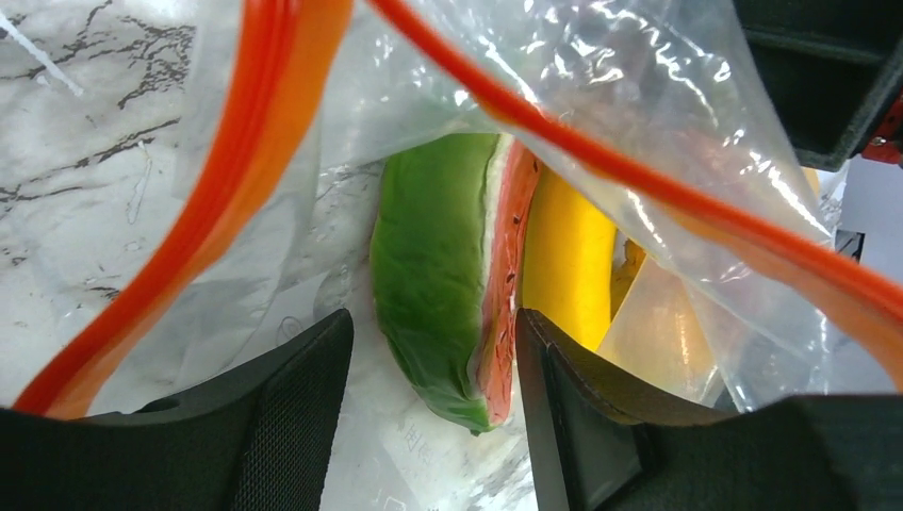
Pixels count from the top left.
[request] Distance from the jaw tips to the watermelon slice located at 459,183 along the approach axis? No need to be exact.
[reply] 2 centimeters.
